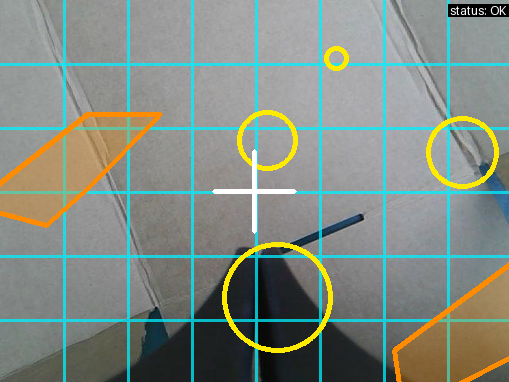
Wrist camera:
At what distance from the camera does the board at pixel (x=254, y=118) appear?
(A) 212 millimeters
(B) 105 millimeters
A
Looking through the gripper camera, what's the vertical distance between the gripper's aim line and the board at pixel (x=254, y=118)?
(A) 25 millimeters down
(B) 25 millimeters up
B
